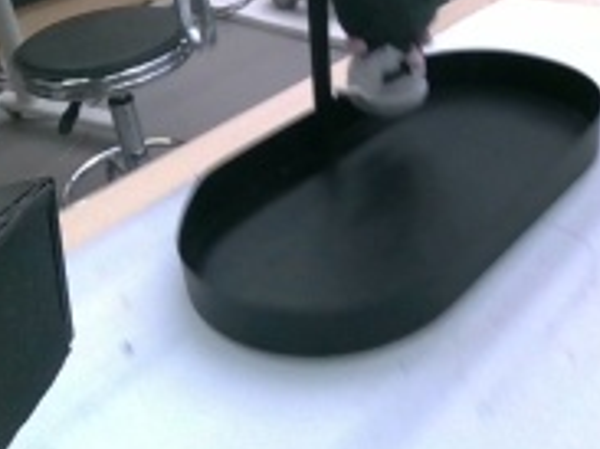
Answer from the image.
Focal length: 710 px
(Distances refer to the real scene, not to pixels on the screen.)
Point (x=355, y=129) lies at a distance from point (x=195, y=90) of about one hundred sixty-five centimetres.
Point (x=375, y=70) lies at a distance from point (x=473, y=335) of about seventeen centimetres.
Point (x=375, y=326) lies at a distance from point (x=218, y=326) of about seven centimetres.
